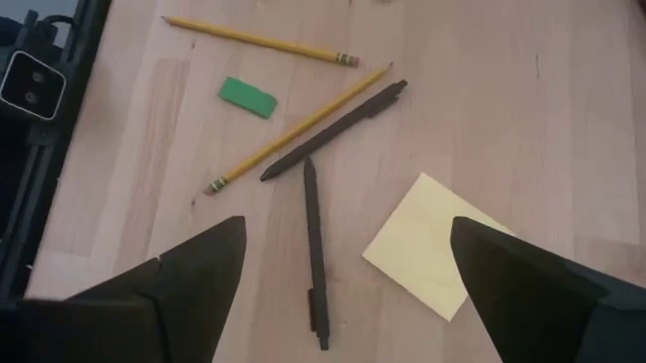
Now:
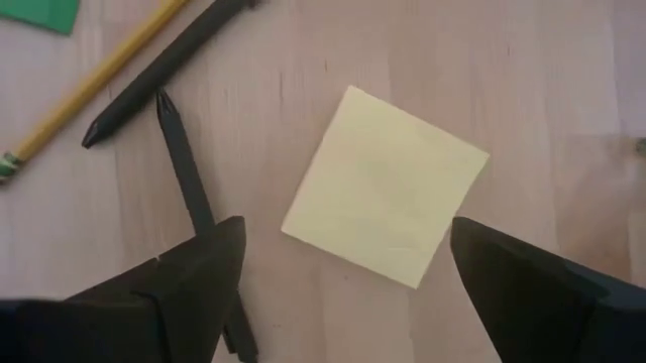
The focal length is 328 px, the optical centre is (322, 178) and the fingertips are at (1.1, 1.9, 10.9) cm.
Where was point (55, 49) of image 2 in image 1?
[259, 126]
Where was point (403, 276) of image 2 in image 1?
[440, 308]
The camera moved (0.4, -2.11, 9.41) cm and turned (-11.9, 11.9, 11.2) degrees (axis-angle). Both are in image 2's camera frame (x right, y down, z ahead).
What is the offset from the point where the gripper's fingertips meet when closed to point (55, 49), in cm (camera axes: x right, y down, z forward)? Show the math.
Match in image 1: (259, 126)
Lens distortion: small
With the camera's turn undone = (259, 126) rotated by (11.9, -11.9, -11.2) degrees = (161, 69)
Disparity in x = 161 - 55 = 106 px
Pixels from centre = 161 - 322 = -161 px
Depth = (focal length * move right - pixels from centre * move ahead) / disparity = (328 * 0.4 - (-161) * 9.41) / 106 = (131.2 - (-1515.01)) / 106 = 1646.21 / 106 = 15.5 cm
Right of the camera ~ -12.8 cm
Down from the camera ~ -6.2 cm
Offset = (right, down, depth) - fingertips = (-12.8, -6.2, 15.5) - (1.1, 1.9, 10.9) = (-13.9, -8.1, 4.6) cm
Between the fingers? no
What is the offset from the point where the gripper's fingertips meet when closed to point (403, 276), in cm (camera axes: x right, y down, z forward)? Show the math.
Match in image 1: (440, 308)
Lens distortion: small
With the camera's turn undone = (440, 308) rotated by (11.9, -11.9, -11.2) degrees = (378, 214)
Disparity in y = 214 - 276 = -62 px
Pixels from centre = 214 - 178 = 36 px
Depth = (focal length * move down - pixels from centre * move ahead) / disparity = (328 * (-2.11) - 36 * 9.41) / (-62) = (-692.08 - 338.76) / (-62) = -1030.84 / (-62) = 16.6 cm
Right of the camera = (x - centre x) * depth / focal length = (403 - 322) * 16.6 / 328 = 4.1 cm
Down from the camera = (y - centre y) * depth / focal length = (276 - 178) * 16.6 / 328 = 5.0 cm
Offset = (right, down, depth) - fingertips = (4.1, 5.0, 16.6) - (1.1, 1.9, 10.9) = (3.0, 3.1, 5.7) cm
Between the fingers? no
